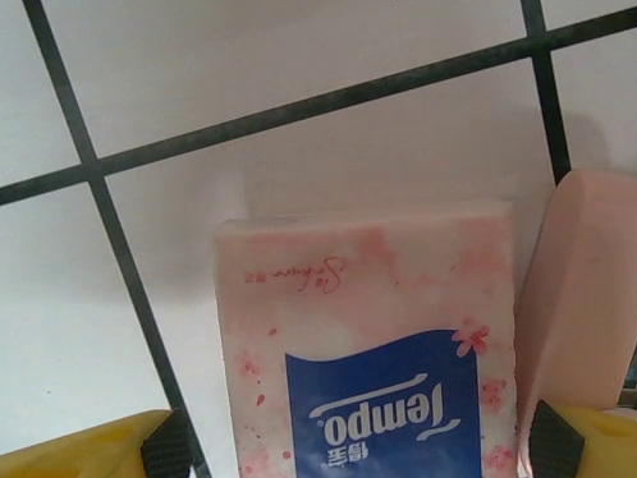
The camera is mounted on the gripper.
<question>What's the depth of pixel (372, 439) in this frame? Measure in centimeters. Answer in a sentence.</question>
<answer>Pixel (372, 439) is at a depth of 8.7 cm.</answer>
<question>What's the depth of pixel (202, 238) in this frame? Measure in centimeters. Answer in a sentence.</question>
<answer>Pixel (202, 238) is at a depth of 11.7 cm.</answer>
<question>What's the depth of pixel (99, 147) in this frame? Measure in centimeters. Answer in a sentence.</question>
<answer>Pixel (99, 147) is at a depth of 11.5 cm.</answer>
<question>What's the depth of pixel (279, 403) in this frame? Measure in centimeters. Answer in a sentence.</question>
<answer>Pixel (279, 403) is at a depth of 8.9 cm.</answer>
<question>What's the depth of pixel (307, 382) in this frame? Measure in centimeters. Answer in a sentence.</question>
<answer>Pixel (307, 382) is at a depth of 8.8 cm.</answer>
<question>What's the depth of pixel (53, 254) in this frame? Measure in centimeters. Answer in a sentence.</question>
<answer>Pixel (53, 254) is at a depth of 12.1 cm.</answer>
